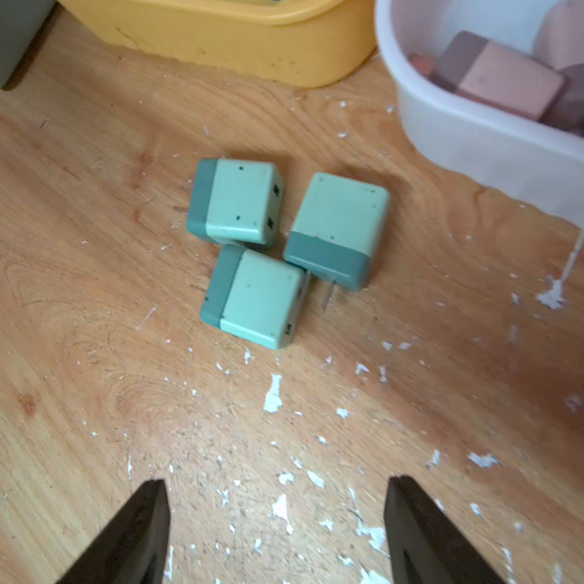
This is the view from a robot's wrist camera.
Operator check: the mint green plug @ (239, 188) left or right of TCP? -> left
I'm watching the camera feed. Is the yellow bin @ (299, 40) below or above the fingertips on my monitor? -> above
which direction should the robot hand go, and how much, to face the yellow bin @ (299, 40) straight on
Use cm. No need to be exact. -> 1 right, then 11 up
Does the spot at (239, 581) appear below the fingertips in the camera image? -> yes
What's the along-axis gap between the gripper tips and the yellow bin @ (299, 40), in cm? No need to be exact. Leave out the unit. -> 14
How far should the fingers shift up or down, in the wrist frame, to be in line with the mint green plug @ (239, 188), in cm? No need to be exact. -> 5 up
